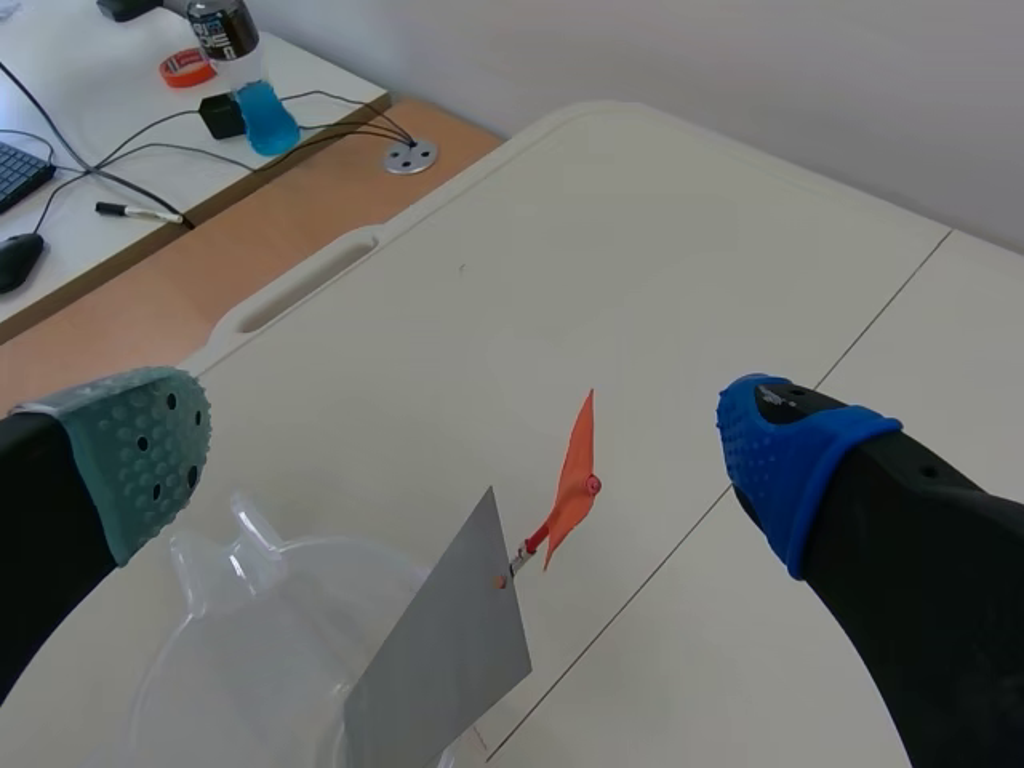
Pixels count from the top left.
For the blue solution, the width is 5.9 centimeters.
The 3D distance between the blue solution seen at (272, 128) and the metal plate seen at (404, 159) comes to 19.1 centimeters.
Relative to the camera, the blue-filled bottle sits at a depth of 73.3 centimeters.
